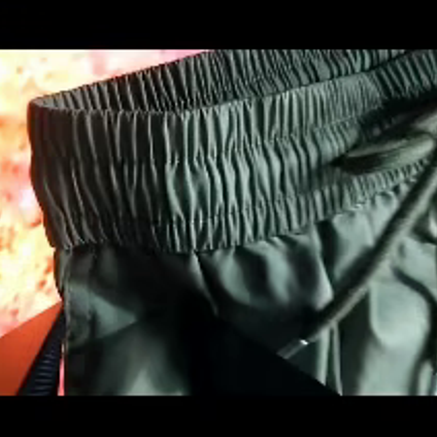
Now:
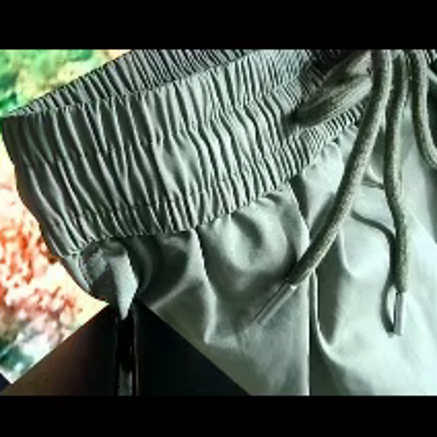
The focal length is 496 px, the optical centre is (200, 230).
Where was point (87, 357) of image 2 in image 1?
on the gripper
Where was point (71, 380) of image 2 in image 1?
on the gripper
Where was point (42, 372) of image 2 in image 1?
on the gripper
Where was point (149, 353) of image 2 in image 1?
on the gripper
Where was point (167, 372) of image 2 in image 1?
on the gripper
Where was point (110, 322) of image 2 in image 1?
on the gripper
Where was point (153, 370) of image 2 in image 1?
on the gripper
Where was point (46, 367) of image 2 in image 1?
on the gripper
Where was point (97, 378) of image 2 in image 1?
on the gripper
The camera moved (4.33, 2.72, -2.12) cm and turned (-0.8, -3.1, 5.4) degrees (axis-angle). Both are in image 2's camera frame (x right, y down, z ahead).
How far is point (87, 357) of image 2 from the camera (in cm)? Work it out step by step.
In image 1: it moves with the camera, so can't triangulate
Depth by eye ≈ 11.5 cm
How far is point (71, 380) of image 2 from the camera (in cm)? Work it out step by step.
In image 1: it moves with the camera, so can't triangulate
Depth by eye ≈ 10.4 cm
